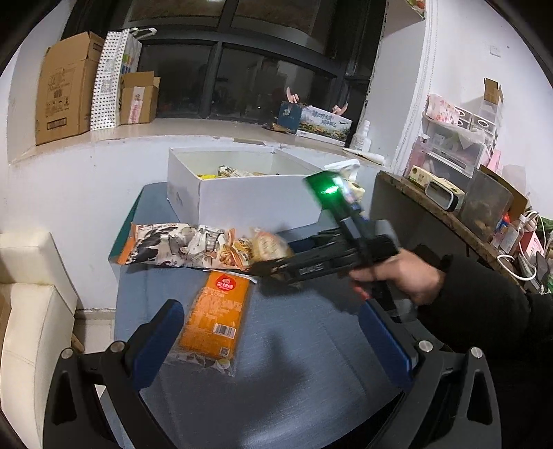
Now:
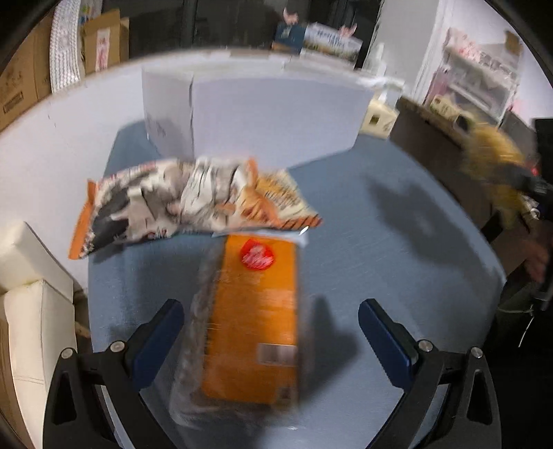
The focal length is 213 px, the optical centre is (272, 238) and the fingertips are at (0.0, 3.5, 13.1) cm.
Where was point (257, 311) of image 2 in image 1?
[219, 309]
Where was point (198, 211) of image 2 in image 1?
[197, 254]
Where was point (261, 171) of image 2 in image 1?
[237, 237]
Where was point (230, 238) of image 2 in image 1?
[212, 272]
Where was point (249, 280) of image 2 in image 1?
[218, 294]
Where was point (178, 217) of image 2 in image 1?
[185, 255]
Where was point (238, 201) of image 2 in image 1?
[218, 252]
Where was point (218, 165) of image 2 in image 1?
[210, 231]
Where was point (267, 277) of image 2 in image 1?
[229, 294]
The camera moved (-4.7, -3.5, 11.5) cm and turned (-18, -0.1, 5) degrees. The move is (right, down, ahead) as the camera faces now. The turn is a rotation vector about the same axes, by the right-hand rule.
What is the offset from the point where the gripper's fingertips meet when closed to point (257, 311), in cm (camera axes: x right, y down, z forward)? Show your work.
Same point in image 1: (219, 309)
Lens distortion: small
With the camera's turn undone = (219, 309) rotated by (18, 0.1, -5) degrees = (225, 244)
Disparity in y = 244 - 311 = -67 px
Pixels from centre = 244 - 238 = 6 px
Depth = (focal length × move down - pixels from centre × move ahead) / disparity = (213 × (-3.5) - 6 × 11.5) / (-67) = (-745.5 - 69) / (-67) = -814.5 / (-67) = 12.2 cm
Right of the camera = (x - centre x) × depth / focal length = (257 - 272) × 12.2 / 213 = -0.9 cm
Down from the camera = (y - centre y) × depth / focal length = (311 - 238) × 12.2 / 213 = 4.2 cm
From the fingertips = (right, down, depth) - fingertips = (-0.9, 4.2, 12.2) - (0.0, 3.5, 13.1) = (-0.9, 0.7, -0.9) cm
Between the fingers? yes
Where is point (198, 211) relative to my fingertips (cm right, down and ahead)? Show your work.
Same point in image 1: (197, 254)
Lens distortion: too large to triangulate
Depth by eye ≈ 14.3 cm
Right of the camera ≈ -5.2 cm
Down from the camera ≈ -1.9 cm
From the fingertips = (right, down, depth) - fingertips = (-5.2, -1.9, 14.3) - (0.0, 3.5, 13.1) = (-5.2, -5.4, 1.2) cm
Between the fingers? no
